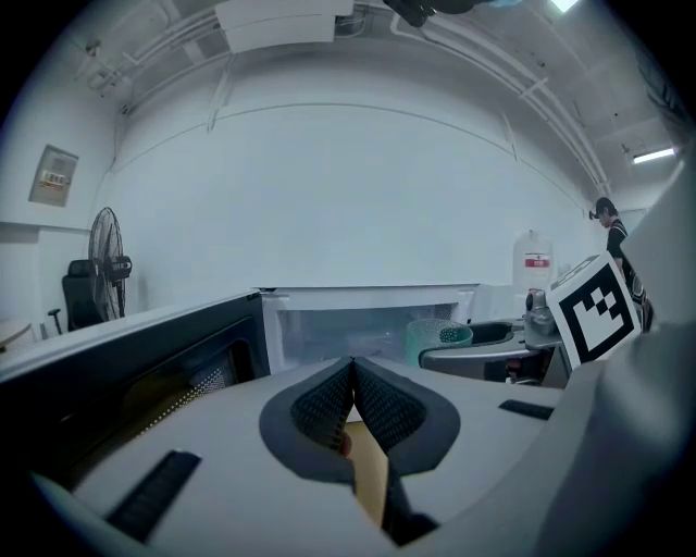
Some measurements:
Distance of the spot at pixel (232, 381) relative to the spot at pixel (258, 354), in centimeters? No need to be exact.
~4 cm
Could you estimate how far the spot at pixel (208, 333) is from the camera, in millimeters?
I'd say 96 mm.
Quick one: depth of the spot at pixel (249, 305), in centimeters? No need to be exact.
Roughly 15 cm.
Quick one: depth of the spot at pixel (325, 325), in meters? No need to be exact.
Depth: 0.49 m.
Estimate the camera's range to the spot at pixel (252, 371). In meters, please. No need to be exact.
It's 0.15 m away.
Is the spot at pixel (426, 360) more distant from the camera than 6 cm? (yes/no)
Yes.
